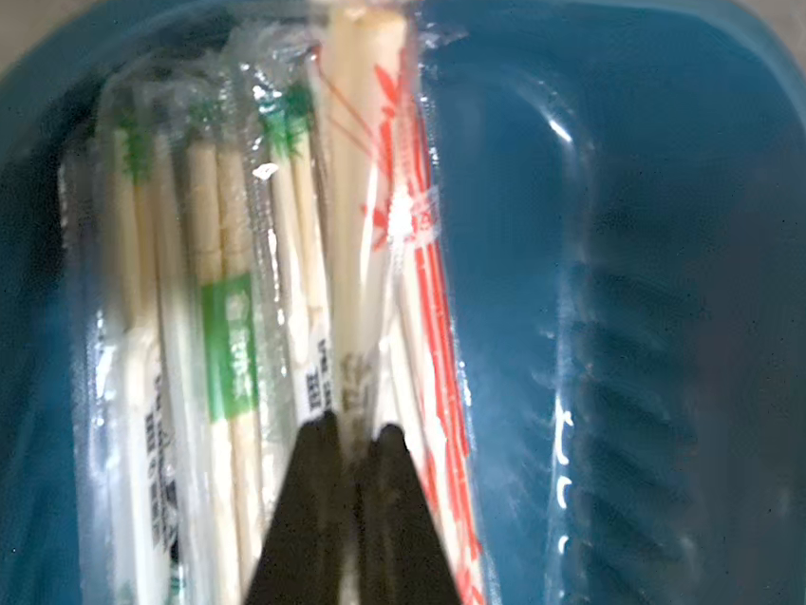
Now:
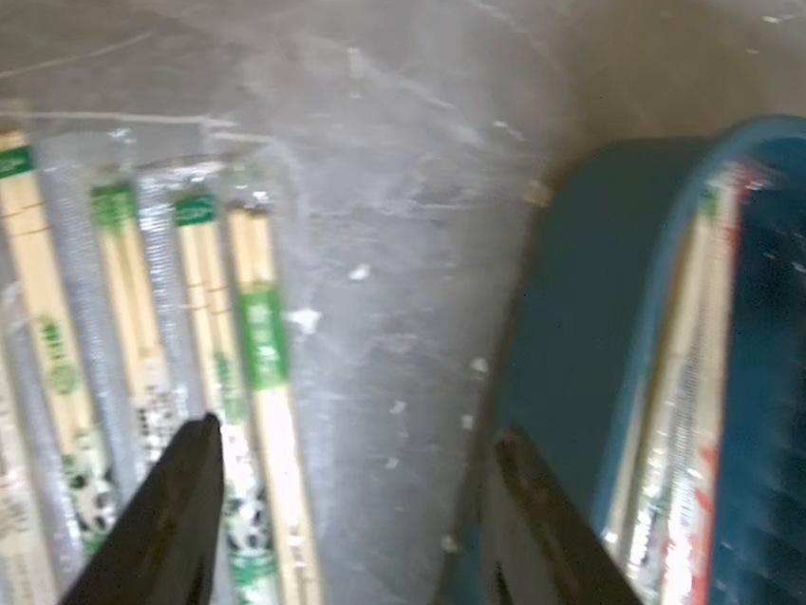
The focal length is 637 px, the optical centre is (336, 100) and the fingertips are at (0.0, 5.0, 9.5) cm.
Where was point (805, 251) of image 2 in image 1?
[565, 106]
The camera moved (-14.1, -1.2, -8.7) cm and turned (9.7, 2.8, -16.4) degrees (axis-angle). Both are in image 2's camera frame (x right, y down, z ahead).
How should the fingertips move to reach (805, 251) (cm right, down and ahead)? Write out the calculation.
Same point in image 1: (565, 106)
Lens distortion: small
With the camera's turn undone = (565, 106) rotated by (-9.7, -2.8, 16.4) degrees = (509, 274)
Disparity in x = 509 - 805 = -296 px
Pixels from centre = 509 - 336 = 173 px
Depth = (focal length * move right - pixels from centre * move ahead) / disparity = (637 * (-14.1) - 173 * (-8.7)) / (-296) = (-8981.7 - (-1505.1)) / (-296) = -7476.6 / (-296) = 25.3 cm
Right of the camera: about 18.7 cm
Down from the camera: about 5.6 cm
Offset = (right, down, depth) - fingertips = (18.7, 5.6, 25.3) - (0.0, 5.0, 9.5) = (18.7, 0.6, 15.8) cm
Between the fingers? no
